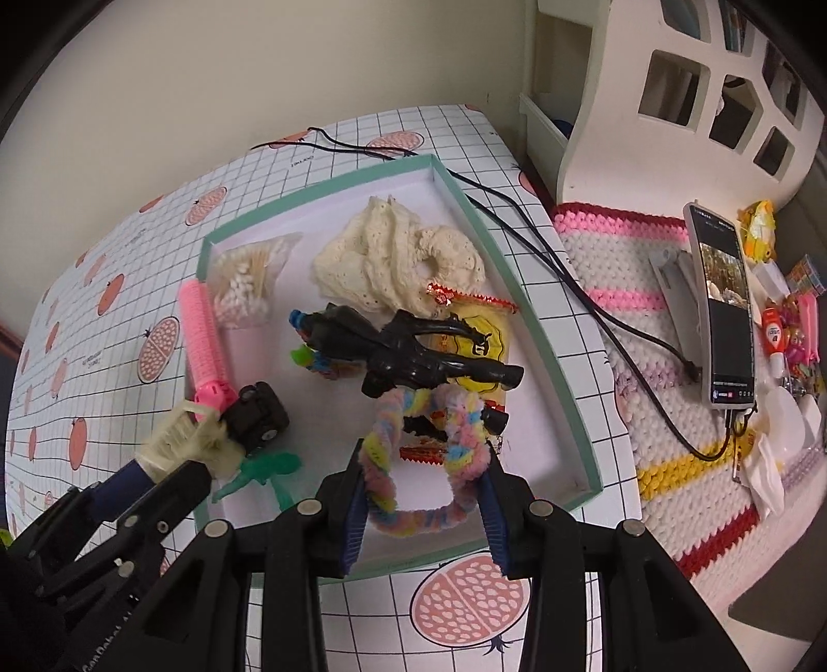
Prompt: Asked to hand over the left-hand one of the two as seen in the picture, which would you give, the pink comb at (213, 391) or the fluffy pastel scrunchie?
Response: The pink comb

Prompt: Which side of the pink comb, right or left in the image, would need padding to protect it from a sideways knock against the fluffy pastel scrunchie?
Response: Right

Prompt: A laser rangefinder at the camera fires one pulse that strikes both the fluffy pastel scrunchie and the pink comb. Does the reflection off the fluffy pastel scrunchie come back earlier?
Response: Yes

